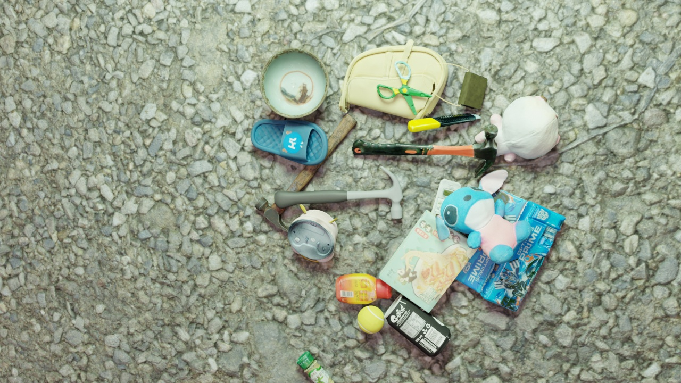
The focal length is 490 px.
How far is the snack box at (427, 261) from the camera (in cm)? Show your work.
Endpoints: (455, 231), (406, 297)
Physical size: about 19.2 cm
Size in the image = sqrt((455 - 406)^2 + (297 - 231)^2) = 82 px
Depth = focal length * physical size / size in the image = 490 * 19.2 / 82 = 114.7 cm
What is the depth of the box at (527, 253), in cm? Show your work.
Endpoints: (531, 201), (486, 300)
Physical size: about 24.7 cm
Size in the image = sqrt((531 - 486)^2 + (300 - 201)^2) = 109 px
Depth = focal length * physical size / size in the image = 490 * 24.7 / 109 = 111.0 cm
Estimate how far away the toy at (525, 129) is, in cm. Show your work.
Endpoints: (490, 122), (558, 122)
Physical size: about 15.1 cm
Size in the image = 558 - 490 = 68 px
Depth = focal length * physical size / size in the image = 490 * 15.1 / 68 = 108.8 cm
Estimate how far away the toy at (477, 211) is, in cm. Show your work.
Endpoints: (439, 238), (512, 206)
Physical size: about 17.5 cm
Size in the image = sqrt((512 - 439)^2 + (238 - 206)^2) = 80 px
Depth = focal length * physical size / size in the image = 490 * 17.5 / 80 = 107.2 cm
